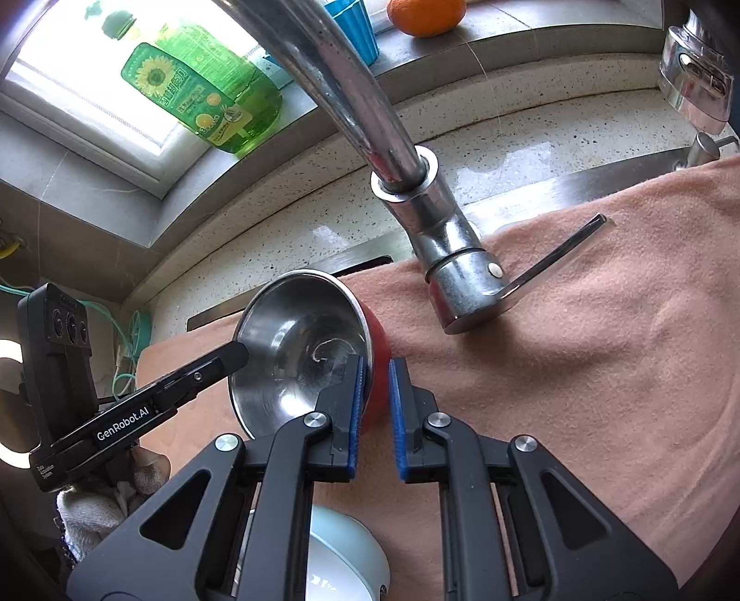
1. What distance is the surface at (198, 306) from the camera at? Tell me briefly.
Roughly 38.3 centimetres from the viewpoint.
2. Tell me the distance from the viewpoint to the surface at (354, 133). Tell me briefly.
The depth is 9.7 centimetres.
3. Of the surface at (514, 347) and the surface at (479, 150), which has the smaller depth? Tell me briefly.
The surface at (514, 347) is nearer.
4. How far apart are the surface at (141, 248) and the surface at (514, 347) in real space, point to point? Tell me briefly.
Roughly 53.4 centimetres in a straight line.
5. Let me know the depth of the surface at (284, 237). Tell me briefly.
Roughly 31.9 centimetres from the viewpoint.
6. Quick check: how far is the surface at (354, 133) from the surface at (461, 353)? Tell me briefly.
Looks like 12.5 centimetres.
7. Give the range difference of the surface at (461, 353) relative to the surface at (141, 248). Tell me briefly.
Close to -21.2 centimetres.
